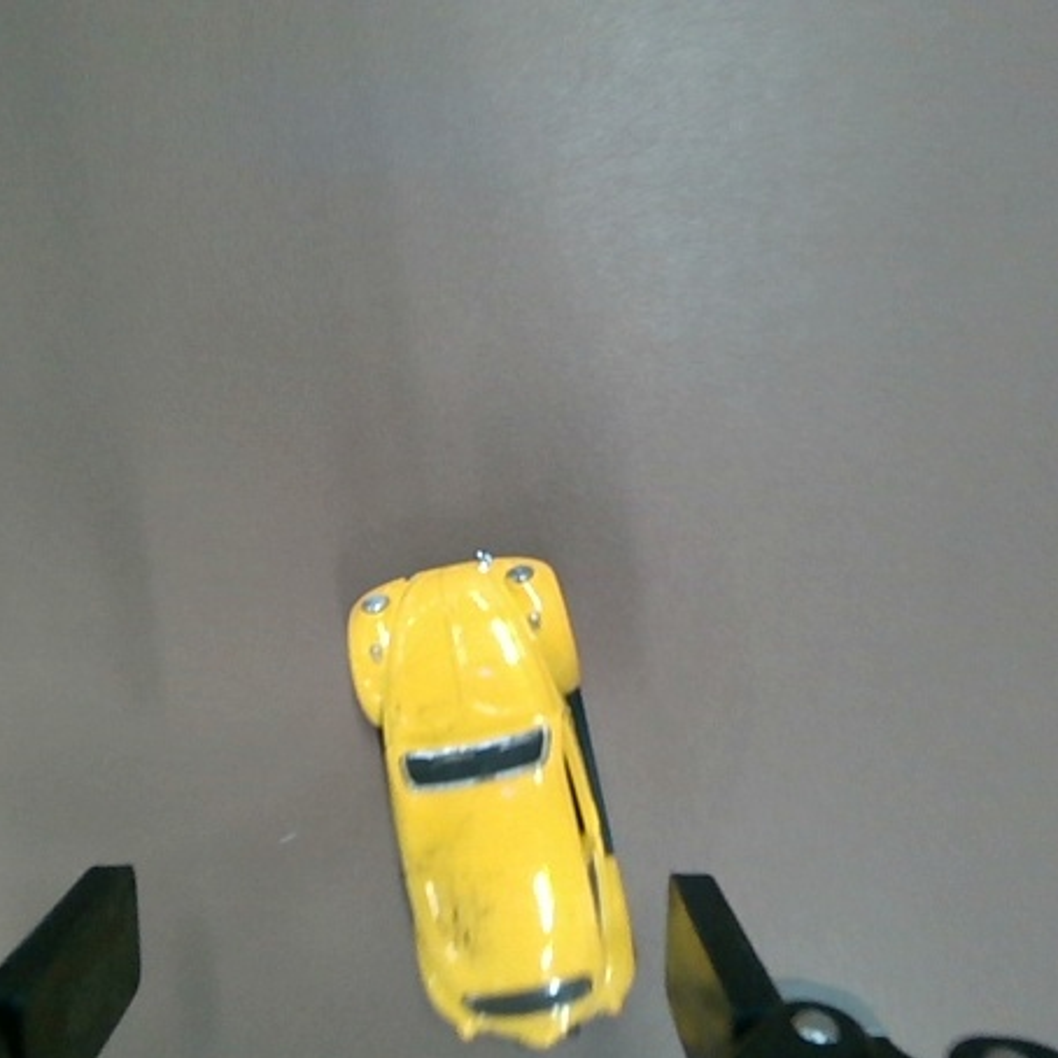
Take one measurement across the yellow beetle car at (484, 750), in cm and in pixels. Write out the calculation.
Real size ≈ 9.6 cm
Edge pixels: (442, 569), (552, 1041)
Size in pixels = √((552 − 442)² + (1041 − 569)²) = 485 px
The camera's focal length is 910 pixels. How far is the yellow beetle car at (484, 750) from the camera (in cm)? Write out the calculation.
Distance = focal length × real size / size in pixels = 910 × 9.6 / 485 = 18.0 cm
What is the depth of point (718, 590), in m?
0.198
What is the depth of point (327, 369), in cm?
20.1
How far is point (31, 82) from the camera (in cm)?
20.3
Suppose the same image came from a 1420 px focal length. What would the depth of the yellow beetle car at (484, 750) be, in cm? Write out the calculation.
Distance = focal length × real size / size in pixels = 1420 × 9.6 / 485 = 28.1 cm
